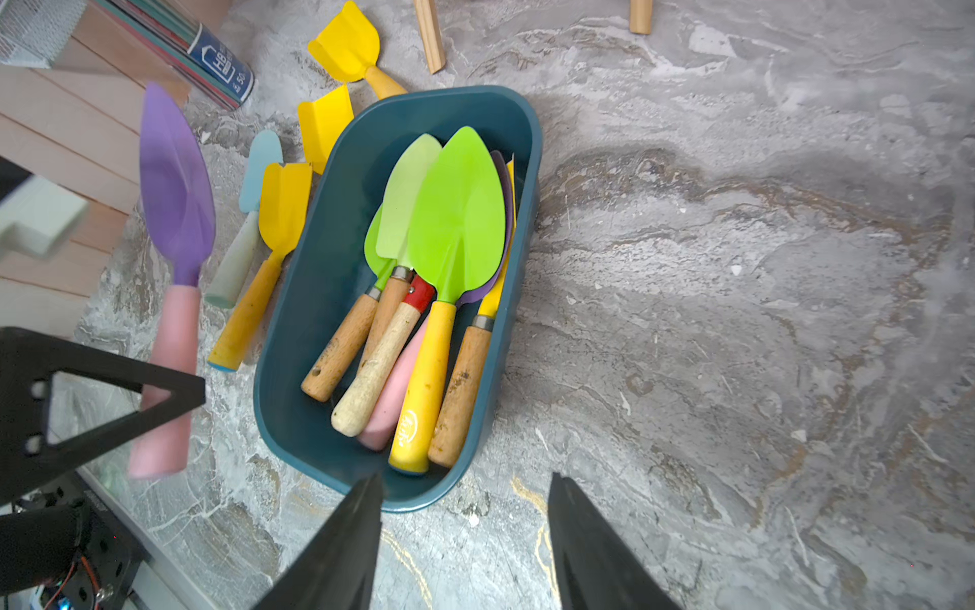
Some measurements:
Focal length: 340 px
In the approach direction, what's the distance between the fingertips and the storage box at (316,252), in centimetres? 18.3 cm
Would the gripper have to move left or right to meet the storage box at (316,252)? Left
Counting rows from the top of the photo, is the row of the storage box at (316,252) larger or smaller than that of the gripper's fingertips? Smaller
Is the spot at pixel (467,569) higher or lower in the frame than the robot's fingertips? Lower
